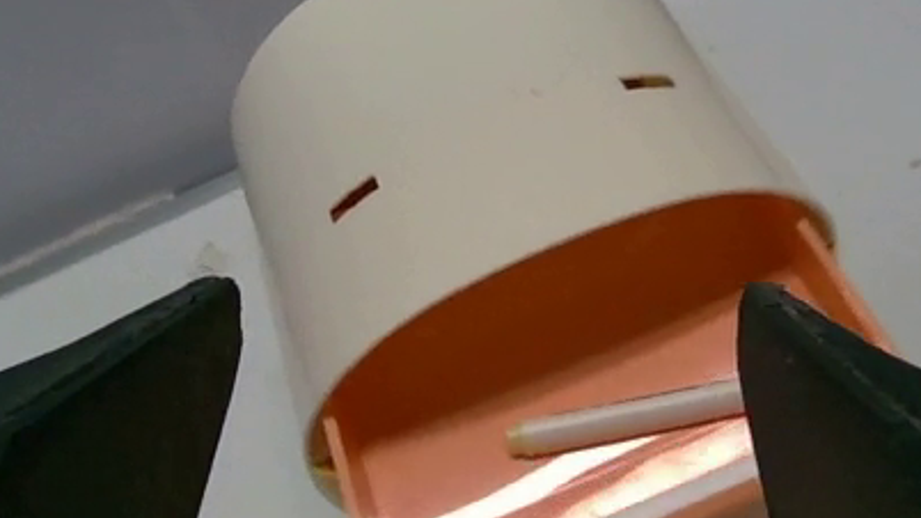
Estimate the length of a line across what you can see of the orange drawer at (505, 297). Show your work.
True size ≈ 20.7 cm
Edges: (286, 349), (828, 222)
Size in the image = √((828 - 286)² + (349 - 222)²) = 557 px
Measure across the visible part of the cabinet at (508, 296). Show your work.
True size ≈ 20.6 cm
Edges: (287, 349), (827, 222)
Size in the image = √((827 - 287)² + (349 - 222)²) = 555 px
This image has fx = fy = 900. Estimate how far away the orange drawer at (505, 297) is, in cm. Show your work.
Distance from the camera = focal length × true size / size in the image = 900 × 20.7 / 557 = 33.4 cm
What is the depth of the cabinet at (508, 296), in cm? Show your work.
Distance from the camera = focal length × true size / size in the image = 900 × 20.6 / 555 = 33.4 cm
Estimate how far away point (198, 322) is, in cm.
13.2
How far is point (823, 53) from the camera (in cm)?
63.1
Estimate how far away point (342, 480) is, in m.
0.306
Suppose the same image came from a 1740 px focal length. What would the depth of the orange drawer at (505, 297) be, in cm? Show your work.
Distance from the camera = focal length × true size / size in the image = 1740 × 20.7 / 557 = 64.7 cm
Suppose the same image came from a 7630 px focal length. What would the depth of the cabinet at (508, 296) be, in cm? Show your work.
Distance from the camera = focal length × true size / size in the image = 7630 × 20.6 / 555 = 283.2 cm
